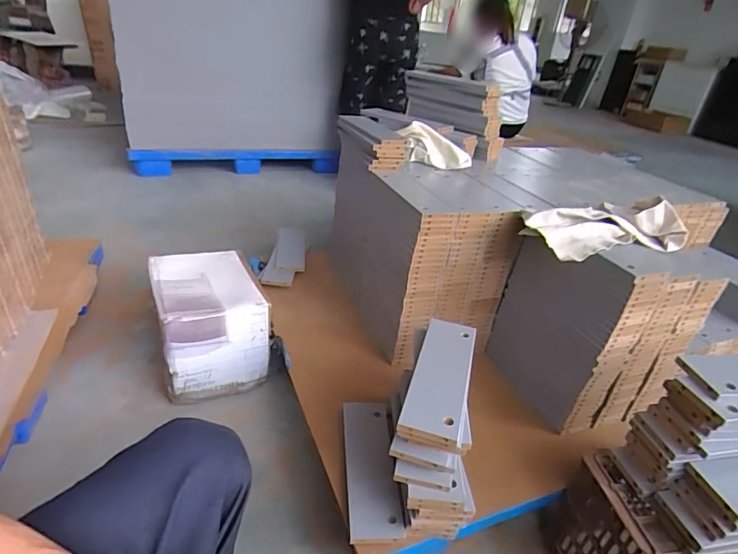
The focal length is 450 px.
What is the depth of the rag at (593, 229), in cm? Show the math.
Edges: (521, 234), (680, 218)
Real span: about 31.5 cm
Span in pixels = sqrt((680 - 521)^2 + (234 - 218)^2) = 160 px
Distance = focal length * real span / span in pixels = 450 * 31.5 / 160 = 88.6 cm
